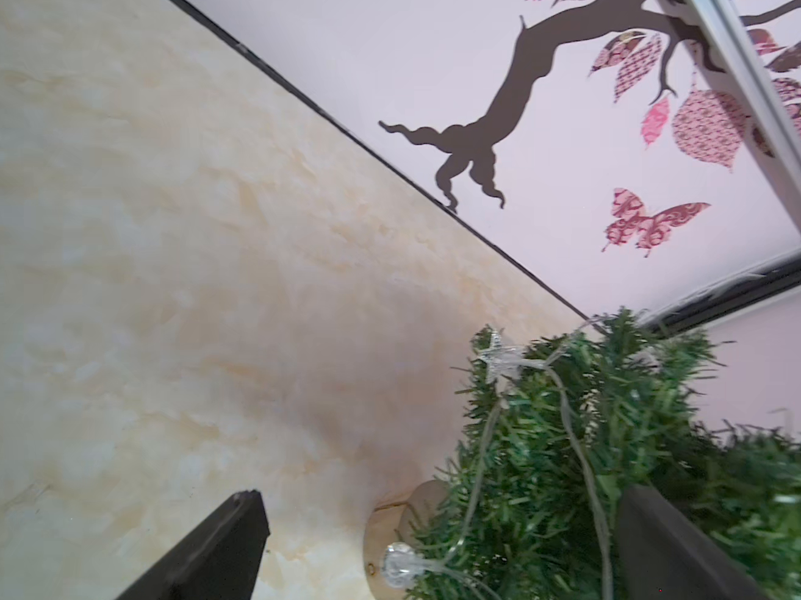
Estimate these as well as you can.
Tell me the sideways distance I'd have to cover to line up with the star located at x=495, y=353. (Unit: cm)
Answer: 3.7 right
Tell me the sideways distance I'd have to cover to line up with the round bulb located at x=398, y=562. (Unit: cm)
Answer: 1.9 left
What distance along the pointing axis separates the jaws from the round bulb located at x=398, y=562? (Unit: cm)
Answer: 5.3
After going 7.5cm forward, am I still short of the star located at x=495, y=353? Reply YES or NO.
Answer: YES
